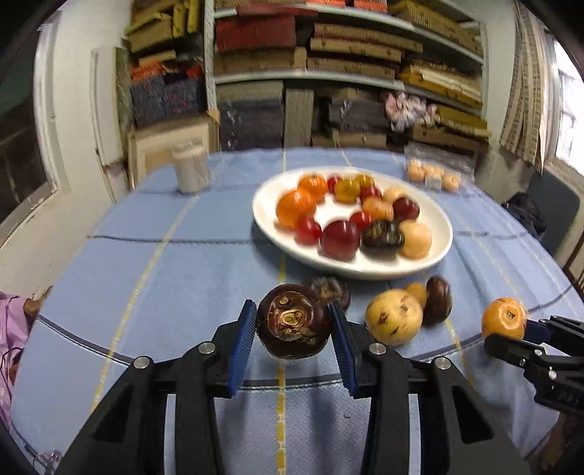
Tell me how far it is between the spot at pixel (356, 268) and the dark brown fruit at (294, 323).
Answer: 90 millimeters
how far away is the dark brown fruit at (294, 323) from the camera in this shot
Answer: 104 millimeters
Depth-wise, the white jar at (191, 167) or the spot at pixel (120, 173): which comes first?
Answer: The white jar at (191, 167)
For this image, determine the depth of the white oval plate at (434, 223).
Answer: 263 millimeters
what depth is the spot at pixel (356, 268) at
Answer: 176 millimeters
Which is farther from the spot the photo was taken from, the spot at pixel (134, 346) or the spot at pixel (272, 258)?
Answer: The spot at pixel (272, 258)
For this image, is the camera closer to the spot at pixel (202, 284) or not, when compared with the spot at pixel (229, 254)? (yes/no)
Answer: Yes
